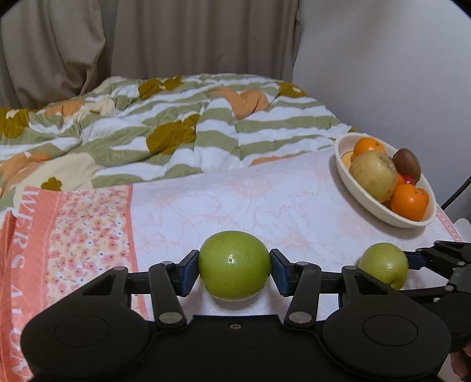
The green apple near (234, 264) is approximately 0.047 meters in width.
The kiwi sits 0.283 meters from the camera.
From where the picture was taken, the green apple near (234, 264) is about 0.128 meters away.
